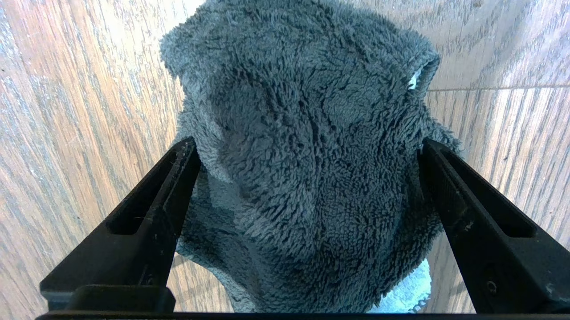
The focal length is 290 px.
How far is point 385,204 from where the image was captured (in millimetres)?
89

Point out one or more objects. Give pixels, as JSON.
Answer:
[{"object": "cloth", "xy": [311, 146]}]

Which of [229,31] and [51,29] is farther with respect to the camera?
[51,29]

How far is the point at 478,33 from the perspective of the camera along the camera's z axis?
106mm

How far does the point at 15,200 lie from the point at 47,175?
2.6 centimetres

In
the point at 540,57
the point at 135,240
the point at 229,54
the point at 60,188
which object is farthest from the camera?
the point at 60,188

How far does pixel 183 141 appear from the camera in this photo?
0.095m

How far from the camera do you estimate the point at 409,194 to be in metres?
0.092

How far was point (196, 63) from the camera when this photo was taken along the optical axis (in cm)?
8.3

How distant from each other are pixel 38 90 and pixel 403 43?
0.145 metres

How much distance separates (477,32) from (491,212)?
0.073 meters

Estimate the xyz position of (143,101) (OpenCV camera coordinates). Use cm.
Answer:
(-6.0, -2.8, 12.3)

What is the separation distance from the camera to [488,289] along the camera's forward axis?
0.215 ft

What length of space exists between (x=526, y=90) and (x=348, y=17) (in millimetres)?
81

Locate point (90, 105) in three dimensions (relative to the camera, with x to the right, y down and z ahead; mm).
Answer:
(-84, -26, 125)

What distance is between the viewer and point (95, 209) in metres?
0.148

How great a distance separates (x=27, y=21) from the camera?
112mm

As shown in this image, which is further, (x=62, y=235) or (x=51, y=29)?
(x=62, y=235)
